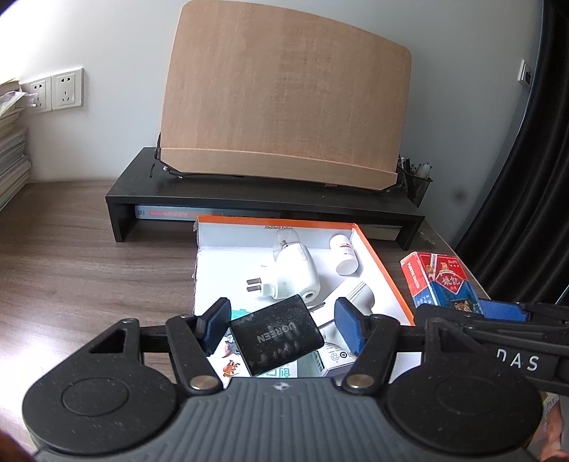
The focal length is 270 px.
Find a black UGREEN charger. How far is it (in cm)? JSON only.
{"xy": [277, 334], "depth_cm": 12.1}
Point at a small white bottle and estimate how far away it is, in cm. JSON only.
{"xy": [343, 254], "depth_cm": 35.1}
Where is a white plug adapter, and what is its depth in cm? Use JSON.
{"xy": [292, 270], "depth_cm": 28.5}
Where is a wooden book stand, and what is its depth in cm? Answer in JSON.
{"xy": [285, 92], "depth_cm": 34.2}
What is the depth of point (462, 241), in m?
0.739
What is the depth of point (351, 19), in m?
0.362
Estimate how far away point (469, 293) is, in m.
0.166
